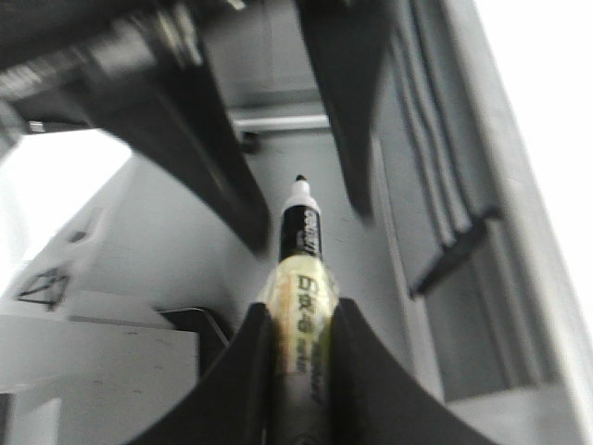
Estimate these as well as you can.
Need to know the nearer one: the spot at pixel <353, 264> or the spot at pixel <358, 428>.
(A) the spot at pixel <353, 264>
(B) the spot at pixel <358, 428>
B
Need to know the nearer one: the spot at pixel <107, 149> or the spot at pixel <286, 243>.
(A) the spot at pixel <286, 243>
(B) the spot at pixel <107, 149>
A
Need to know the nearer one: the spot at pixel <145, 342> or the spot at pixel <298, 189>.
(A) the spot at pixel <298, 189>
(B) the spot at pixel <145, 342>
A
